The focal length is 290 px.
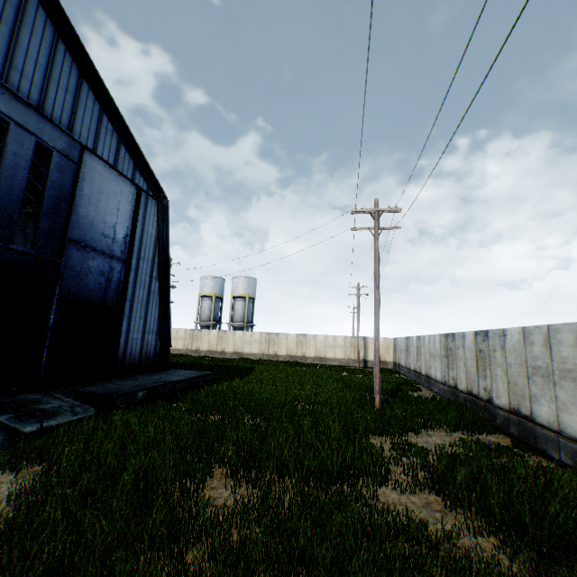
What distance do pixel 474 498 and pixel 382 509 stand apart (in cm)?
192

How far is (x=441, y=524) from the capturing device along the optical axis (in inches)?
192

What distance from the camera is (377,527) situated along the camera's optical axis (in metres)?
4.58

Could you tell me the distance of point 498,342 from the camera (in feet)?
35.8

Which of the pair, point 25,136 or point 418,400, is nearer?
point 25,136

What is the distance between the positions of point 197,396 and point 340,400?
21.0ft

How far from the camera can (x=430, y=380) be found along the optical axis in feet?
63.5

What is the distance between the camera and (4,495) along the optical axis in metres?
5.23

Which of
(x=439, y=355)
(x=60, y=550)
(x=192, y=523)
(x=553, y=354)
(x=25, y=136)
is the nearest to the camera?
(x=60, y=550)

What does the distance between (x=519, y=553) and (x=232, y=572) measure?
4.34 m

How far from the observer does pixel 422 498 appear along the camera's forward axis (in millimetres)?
5832

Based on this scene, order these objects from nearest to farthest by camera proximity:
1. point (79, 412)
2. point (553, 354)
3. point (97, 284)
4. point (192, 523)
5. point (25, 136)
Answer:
point (192, 523)
point (553, 354)
point (79, 412)
point (25, 136)
point (97, 284)

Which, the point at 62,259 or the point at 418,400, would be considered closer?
the point at 62,259

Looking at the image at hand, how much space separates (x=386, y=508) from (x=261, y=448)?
10.7 ft

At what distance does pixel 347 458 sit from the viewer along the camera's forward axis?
6.39 m

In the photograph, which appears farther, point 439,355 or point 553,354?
point 439,355

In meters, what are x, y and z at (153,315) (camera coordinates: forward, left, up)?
(18.09, 8.45, -1.72)

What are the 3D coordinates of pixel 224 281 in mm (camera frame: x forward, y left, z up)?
(49281, 11011, 1155)

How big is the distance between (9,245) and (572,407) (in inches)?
702

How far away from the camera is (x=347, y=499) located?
525cm

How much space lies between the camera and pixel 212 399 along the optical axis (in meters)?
12.0

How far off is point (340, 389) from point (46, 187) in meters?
16.8

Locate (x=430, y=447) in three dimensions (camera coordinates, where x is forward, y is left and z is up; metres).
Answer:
(8.76, -4.31, -4.83)
